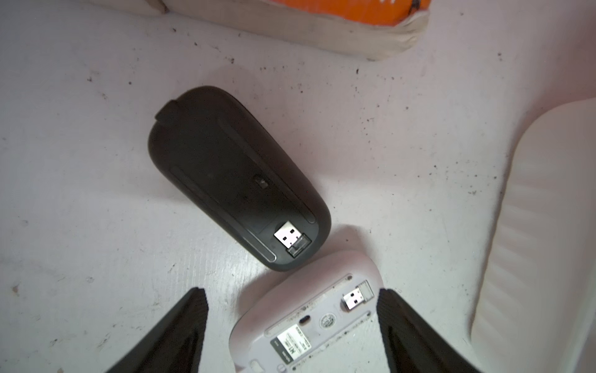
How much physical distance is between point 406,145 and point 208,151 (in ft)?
0.435

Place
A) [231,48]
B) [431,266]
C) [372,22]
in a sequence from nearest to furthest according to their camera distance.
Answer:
[372,22] < [231,48] < [431,266]

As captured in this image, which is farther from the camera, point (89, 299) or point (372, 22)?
point (89, 299)

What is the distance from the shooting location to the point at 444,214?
16.8cm

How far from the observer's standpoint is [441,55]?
0.144 meters

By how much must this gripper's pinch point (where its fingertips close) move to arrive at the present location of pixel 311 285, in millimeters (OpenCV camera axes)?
(8, 12, 41)

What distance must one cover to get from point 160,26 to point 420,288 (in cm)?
25.2

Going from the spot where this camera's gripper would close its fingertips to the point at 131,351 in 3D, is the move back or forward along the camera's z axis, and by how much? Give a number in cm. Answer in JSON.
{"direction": "back", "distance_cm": 3.5}

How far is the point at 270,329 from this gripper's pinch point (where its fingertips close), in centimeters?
5.3

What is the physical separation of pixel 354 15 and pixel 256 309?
167mm

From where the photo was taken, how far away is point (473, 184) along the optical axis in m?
0.167

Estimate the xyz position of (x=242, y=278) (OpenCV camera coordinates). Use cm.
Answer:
(-4.1, 6.5, 15.0)

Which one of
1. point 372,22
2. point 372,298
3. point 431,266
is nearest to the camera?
point 372,22

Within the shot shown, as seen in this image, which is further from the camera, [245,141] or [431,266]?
[431,266]

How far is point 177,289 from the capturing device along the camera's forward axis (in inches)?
5.64

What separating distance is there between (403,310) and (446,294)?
14.6cm

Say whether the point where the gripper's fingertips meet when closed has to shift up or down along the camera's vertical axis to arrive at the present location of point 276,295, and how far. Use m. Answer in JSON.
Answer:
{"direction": "down", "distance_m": 0.020}

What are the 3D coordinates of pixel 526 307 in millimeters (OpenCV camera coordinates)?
(164, 85, 151)

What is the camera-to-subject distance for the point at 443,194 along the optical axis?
0.164 metres

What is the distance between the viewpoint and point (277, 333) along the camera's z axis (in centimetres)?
13.3

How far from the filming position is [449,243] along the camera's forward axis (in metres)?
0.174

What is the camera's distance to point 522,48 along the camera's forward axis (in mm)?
153

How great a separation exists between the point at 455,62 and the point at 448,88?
0.65 inches

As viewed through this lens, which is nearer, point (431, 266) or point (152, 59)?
point (152, 59)

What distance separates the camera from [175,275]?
0.141m

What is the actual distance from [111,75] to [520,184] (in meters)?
0.281

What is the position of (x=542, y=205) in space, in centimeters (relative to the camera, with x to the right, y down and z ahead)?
(16.9, 1.5, 14.4)
